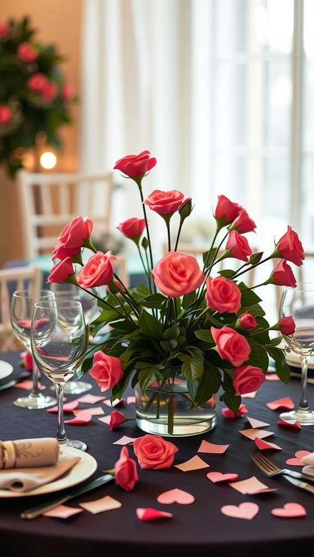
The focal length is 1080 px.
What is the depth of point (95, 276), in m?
1.570
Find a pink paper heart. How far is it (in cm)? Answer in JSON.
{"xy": [241, 511], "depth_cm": 140.4}
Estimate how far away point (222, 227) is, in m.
1.658
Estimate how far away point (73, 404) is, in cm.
181.8
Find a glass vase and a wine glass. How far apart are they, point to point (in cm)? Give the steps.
Glass vase: pixel (173, 409), depth ≈ 163.1 cm
Wine glass: pixel (60, 349), depth ≈ 155.8 cm
Gap across the image ≈ 18.9 cm
Depth gap = 163.1 - 155.8 = 7.3 cm
Straight-line distance = √(gap across the image² + depth gap²) = √(18.9² + 7.3²) = 20.3 cm
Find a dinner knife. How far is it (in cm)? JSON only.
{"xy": [64, 498], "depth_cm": 142.7}
